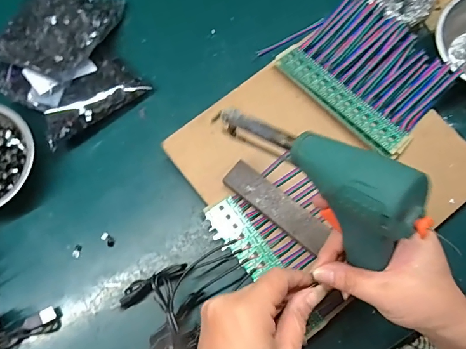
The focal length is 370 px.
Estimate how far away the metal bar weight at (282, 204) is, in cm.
38.3
